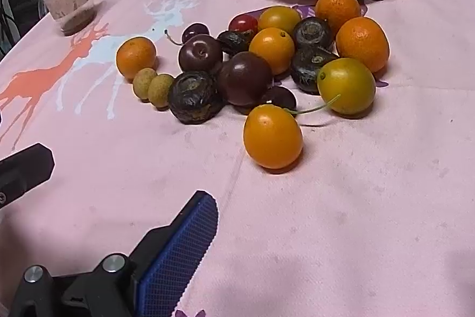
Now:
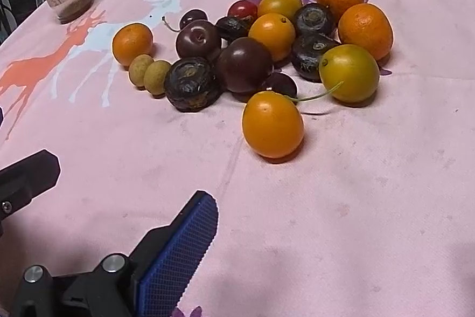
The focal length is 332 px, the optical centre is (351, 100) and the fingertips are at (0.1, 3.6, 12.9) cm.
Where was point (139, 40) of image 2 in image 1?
[142, 53]
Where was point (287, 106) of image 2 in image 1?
[286, 119]
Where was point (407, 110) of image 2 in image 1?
[404, 121]
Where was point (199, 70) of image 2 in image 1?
[201, 84]
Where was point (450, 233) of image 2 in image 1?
[445, 240]
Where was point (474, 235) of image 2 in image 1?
[469, 241]
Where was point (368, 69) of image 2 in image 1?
[364, 82]
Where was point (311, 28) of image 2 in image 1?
[309, 42]
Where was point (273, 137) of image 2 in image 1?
[274, 149]
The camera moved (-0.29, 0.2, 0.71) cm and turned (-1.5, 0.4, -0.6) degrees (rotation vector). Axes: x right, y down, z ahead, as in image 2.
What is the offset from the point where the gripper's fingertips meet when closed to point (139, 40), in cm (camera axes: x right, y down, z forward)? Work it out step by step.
Same point in image 1: (142, 53)
Lens distortion: too large to triangulate
Depth by eye ≈ 25.0 cm
Right of the camera ≈ -19.0 cm
Down from the camera ≈ -5.4 cm
Offset = (right, down, depth) − fingertips = (-19.0, -5.4, 25.0) − (0.1, 3.6, 12.9) = (-19.1, -9.0, 12.1) cm
Between the fingers? no
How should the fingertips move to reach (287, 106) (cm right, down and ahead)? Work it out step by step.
Same point in image 1: (286, 119)
Lens distortion: small
With the camera's turn undone = (286, 119) rotated by (1.5, -0.4, 0.6) degrees = (284, 110)
Parallax in y = 110 − 106 = 4 px, too small to triangulate
Depth by eye ≈ 18.2 cm
Right of the camera = (x − centre x) × depth / focal length = (287 − 351) × 18.2 / 332 = -3.5 cm
Down from the camera = (y − centre y) × depth / focal length = (106 − 100) × 18.2 / 332 = 0.3 cm
Offset = (right, down, depth) − fingertips = (-3.5, 0.3, 18.2) − (0.1, 3.6, 12.9) = (-3.6, -3.3, 5.3) cm
Between the fingers? no
